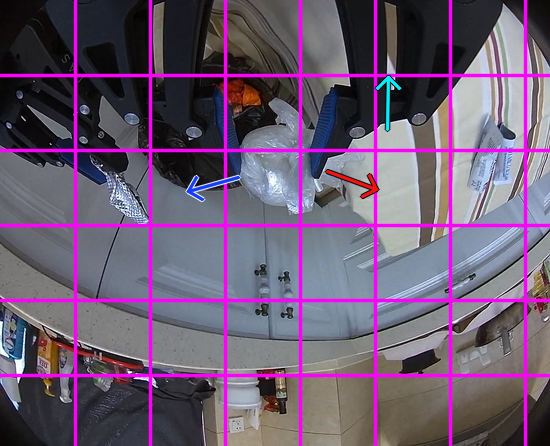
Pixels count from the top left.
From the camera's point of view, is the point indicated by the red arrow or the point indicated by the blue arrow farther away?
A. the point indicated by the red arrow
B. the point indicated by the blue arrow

B

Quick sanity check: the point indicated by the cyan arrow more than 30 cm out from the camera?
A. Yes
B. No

B

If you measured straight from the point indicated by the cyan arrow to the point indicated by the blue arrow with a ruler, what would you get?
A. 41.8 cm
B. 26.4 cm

A

